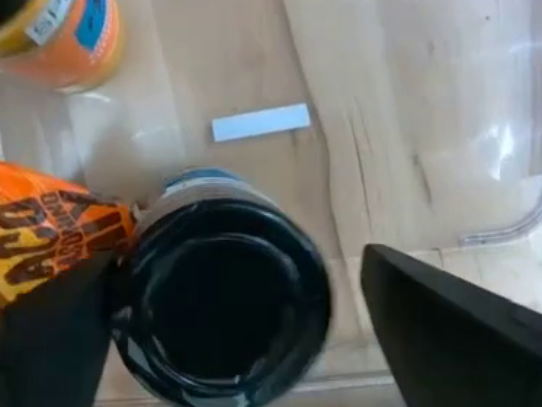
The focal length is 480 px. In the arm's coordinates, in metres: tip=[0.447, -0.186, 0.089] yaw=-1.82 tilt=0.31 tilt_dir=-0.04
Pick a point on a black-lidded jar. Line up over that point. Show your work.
Black-lidded jar: at (224, 303)
Where the gripper would land: (253, 271)
Gap right in the picture ≈ -0.006 m
Gap up in the picture ≈ -0.002 m
Picture right, in the arm's axes = (cos(yaw), sin(yaw)) = (cos(-1.82), sin(-1.82)) = (-0.247, -0.969)
Picture up, in the arm's axes = (-sin(yaw), cos(yaw)) = (0.969, -0.247)
Move = gap right × picture right + gap up × picture up = -0.006 × (-0.247, -0.969) + (-0.002) × (0.969, -0.247) = (0.000, 0.006) m
Goal = tip + move = (0.447, -0.186) + (0.000, 0.006) = (0.447, -0.180) m
Distance to move = √(0.000² + 0.006²) = 0.006 m
Lined up to begin with (within 0.02 m)? 0.006 < 0.02, so yes
